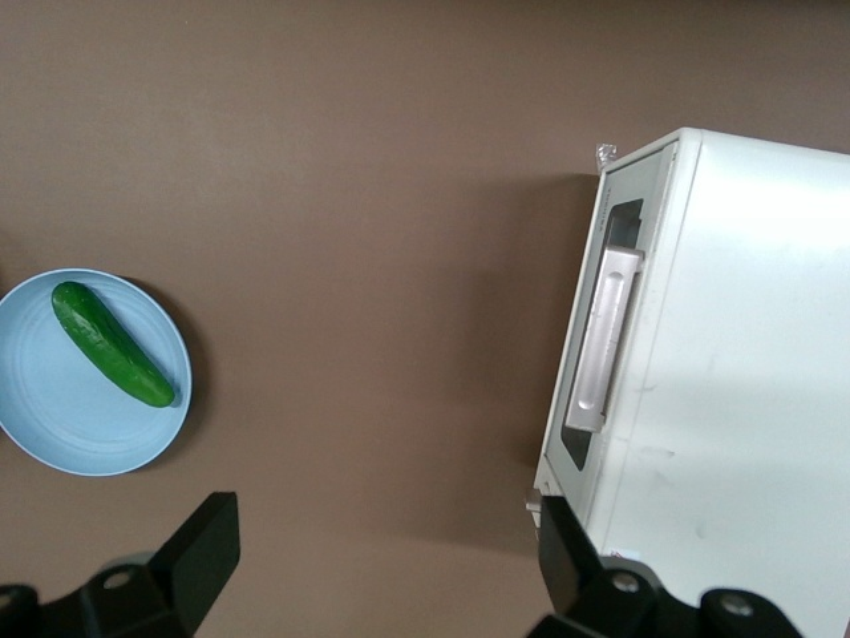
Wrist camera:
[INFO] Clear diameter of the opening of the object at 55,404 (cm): 21.8
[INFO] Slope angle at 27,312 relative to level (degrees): 23
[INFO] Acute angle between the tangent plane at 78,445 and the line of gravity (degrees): 73
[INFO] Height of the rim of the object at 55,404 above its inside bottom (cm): 1.6
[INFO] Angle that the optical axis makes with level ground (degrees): 81
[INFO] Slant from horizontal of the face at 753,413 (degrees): 1
